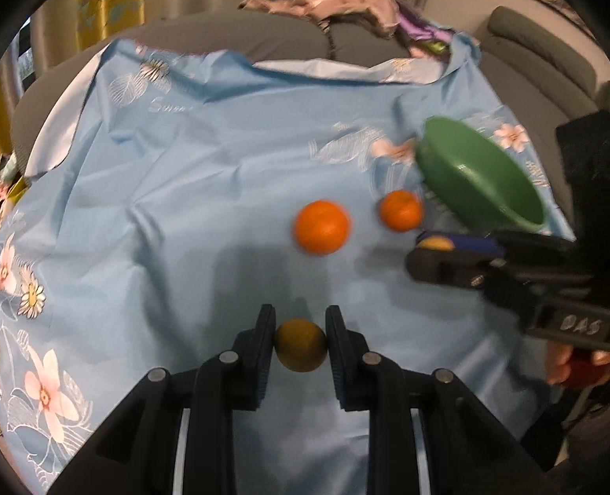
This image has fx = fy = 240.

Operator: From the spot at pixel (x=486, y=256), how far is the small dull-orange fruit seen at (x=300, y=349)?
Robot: Approximately 9.8cm
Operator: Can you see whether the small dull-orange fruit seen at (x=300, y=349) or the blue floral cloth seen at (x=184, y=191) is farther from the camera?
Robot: The blue floral cloth
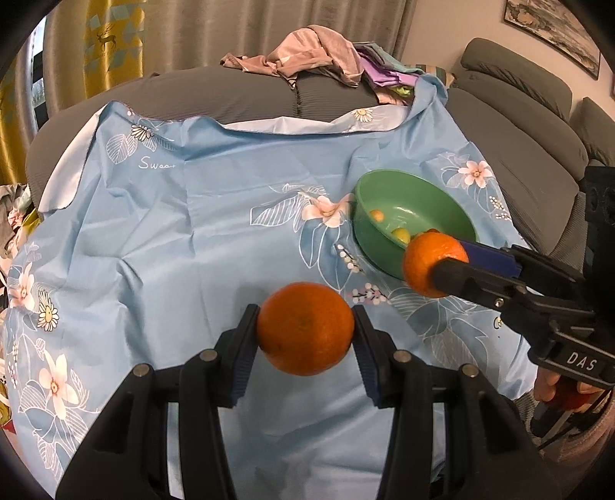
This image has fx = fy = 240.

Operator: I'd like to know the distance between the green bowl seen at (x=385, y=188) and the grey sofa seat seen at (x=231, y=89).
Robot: Approximately 42.7cm
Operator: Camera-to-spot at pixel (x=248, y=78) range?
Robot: Approximately 46.0cm
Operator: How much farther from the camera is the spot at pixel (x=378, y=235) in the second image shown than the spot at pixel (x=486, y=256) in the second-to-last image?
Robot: 18.9cm
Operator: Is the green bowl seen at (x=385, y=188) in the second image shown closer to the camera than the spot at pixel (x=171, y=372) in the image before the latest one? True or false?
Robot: False
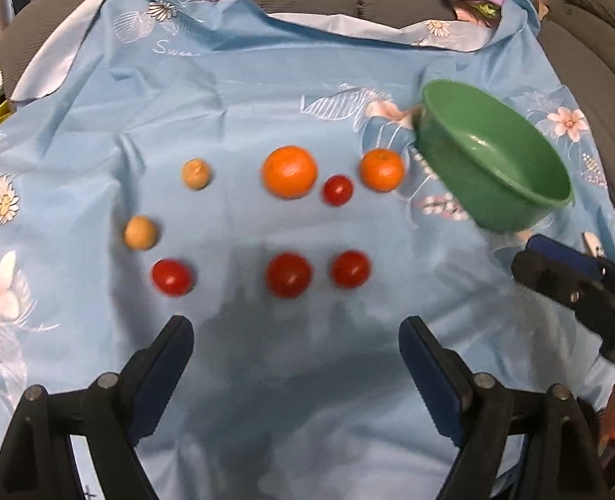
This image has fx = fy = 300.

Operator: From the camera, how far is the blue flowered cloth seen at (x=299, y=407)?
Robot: Approximately 15.9cm
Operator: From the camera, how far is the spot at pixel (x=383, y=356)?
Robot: Approximately 18.2cm
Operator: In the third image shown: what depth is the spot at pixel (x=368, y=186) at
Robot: Approximately 27.5cm
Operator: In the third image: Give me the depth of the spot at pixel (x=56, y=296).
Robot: Approximately 16.8cm
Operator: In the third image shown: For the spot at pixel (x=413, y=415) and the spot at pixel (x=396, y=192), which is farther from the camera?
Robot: The spot at pixel (x=396, y=192)
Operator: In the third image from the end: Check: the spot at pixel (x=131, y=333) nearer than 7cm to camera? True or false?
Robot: False
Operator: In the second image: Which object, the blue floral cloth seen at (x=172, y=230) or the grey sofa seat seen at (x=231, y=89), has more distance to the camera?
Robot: The grey sofa seat
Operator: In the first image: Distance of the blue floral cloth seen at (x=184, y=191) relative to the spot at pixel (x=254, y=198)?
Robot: Approximately 6.9cm
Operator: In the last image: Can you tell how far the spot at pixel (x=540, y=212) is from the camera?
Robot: Approximately 21.4cm
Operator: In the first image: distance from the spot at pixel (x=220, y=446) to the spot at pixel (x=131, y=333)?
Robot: Approximately 13.0cm
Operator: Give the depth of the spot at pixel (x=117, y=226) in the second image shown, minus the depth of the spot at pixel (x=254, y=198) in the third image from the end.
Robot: 6.6cm
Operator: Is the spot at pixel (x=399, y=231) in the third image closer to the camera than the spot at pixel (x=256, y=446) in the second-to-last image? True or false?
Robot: False
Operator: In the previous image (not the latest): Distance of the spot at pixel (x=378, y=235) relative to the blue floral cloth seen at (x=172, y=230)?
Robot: Approximately 26.6cm
